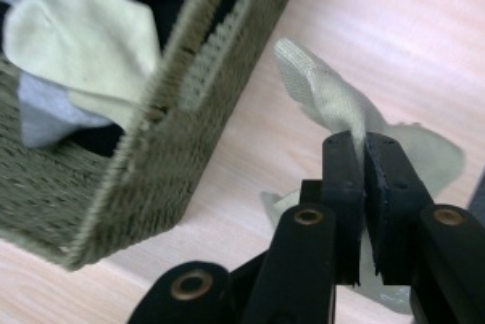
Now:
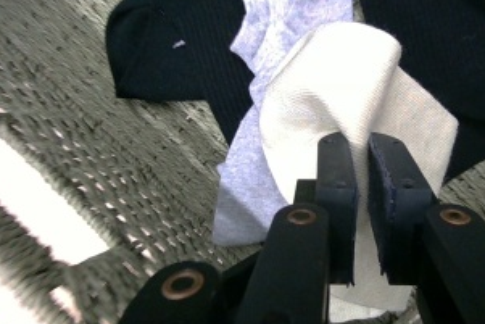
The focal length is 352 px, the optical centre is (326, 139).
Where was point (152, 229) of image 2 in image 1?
out of view
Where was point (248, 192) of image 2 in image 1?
[42, 98]
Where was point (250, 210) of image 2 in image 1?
[47, 111]
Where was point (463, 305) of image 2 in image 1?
on the gripper
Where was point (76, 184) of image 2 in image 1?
out of view
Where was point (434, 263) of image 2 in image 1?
on the gripper
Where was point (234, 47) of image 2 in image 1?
out of view
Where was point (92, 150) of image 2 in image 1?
out of view
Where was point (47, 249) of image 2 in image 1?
out of view
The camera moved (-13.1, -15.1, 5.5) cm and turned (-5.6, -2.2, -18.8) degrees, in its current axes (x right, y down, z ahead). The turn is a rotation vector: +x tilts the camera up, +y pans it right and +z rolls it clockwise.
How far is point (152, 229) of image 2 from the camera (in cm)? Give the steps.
Match in image 1: out of view, so can't triangulate
Depth ≈ 18.9 cm
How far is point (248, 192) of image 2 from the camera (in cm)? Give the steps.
Match in image 1: (42, 98)
Lens distortion: small
Without the rotation = (42, 98) rotated by (5.6, 2.2, 18.8) degrees = (89, -23)
Shift in y = -23 − 192 = -215 px
Pixels from centre = -23 − 139 = -162 px
Depth = (focal length × move down − pixels from centre × move ahead) ÷ shift = (352 × (-15.1) − (-162) × 5.5) ÷ (-215) = (-5315.2 − (-891)) ÷ (-215) = -4424.2 ÷ (-215) = 20.6 cm
